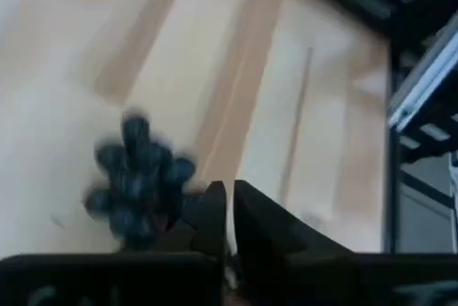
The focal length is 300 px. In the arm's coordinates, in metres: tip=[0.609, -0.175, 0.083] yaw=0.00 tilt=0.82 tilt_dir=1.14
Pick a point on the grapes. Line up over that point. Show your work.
Grapes: at (133, 181)
Spot straight below the gripper: (164, 220)
Error right in the picture ≈ -0.026 m
Error up in the picture ≈ 0.013 m
Picture right, in the arm's axes = (cos(yaw), sin(yaw)) = (cos(0.00), sin(0.00)) = (1.000, 0.000)
Picture up, in the arm's axes = (-sin(yaw), cos(yaw)) = (0.000, 1.000)
Move = error right × picture right + error up × picture up = -0.026 × (1.000, 0.000) + 0.013 × (0.000, 1.000) = (-0.026, 0.013) m
Target = tip + move = (0.609, -0.175) + (-0.026, 0.013) = (0.583, -0.162) m
Length of the move = √((-0.026)² + 0.013²) = 0.029 m
Lined up before moving (within 0.02 m)? 0.029 ≥ 0.02, so no
